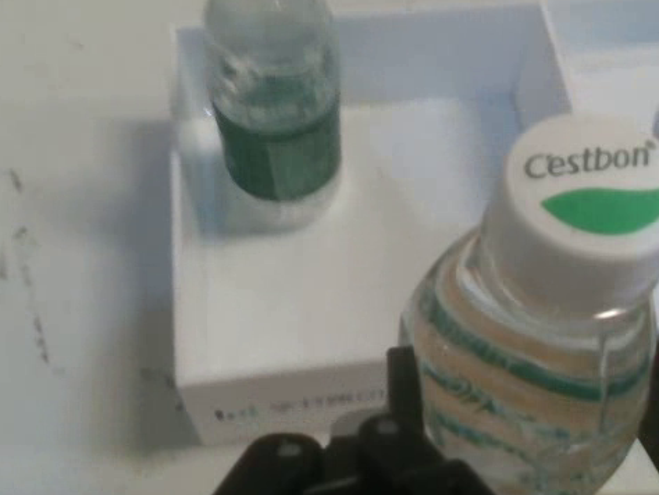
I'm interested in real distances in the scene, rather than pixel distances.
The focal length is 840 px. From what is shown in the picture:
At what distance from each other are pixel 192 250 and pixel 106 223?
0.084m

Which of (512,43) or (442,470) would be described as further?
(512,43)

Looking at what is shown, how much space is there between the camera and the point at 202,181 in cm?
47.6

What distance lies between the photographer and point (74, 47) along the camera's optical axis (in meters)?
0.536

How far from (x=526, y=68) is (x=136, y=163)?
0.754 feet

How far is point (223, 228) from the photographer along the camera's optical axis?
46.3cm

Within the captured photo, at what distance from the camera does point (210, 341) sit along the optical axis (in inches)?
16.93

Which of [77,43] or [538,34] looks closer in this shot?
[538,34]

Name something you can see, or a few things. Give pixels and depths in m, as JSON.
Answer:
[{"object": "box", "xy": [271, 316], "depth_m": 0.436}, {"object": "held bottle", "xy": [552, 356], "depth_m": 0.146}]

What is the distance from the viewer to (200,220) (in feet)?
1.522

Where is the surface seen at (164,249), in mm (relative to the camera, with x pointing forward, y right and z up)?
(461, -89, -1)

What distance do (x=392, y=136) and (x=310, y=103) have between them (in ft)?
0.440

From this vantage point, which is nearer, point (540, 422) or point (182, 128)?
point (540, 422)

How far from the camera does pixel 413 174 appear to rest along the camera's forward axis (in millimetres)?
482

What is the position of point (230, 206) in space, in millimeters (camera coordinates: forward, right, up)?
(470, -55, 23)

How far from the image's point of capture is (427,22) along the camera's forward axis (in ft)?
1.489

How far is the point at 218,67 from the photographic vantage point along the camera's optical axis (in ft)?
1.164

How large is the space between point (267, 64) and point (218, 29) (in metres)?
0.023
